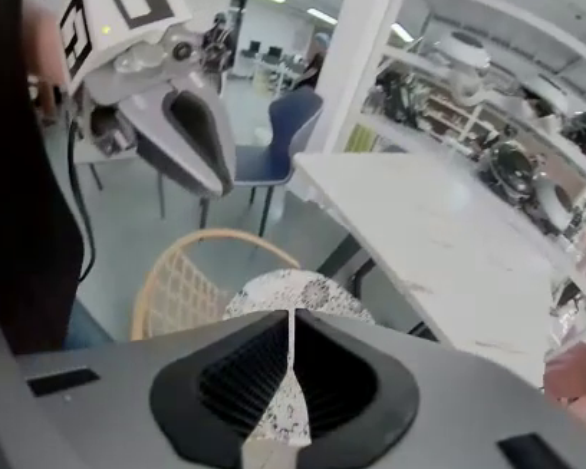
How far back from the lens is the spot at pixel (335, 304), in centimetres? 57.9
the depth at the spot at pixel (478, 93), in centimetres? 63.5
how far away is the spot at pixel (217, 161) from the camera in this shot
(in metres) 0.160
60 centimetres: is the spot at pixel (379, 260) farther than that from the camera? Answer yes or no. No.
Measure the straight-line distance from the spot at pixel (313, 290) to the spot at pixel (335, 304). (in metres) 0.070
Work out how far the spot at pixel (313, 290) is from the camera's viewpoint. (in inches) 23.1
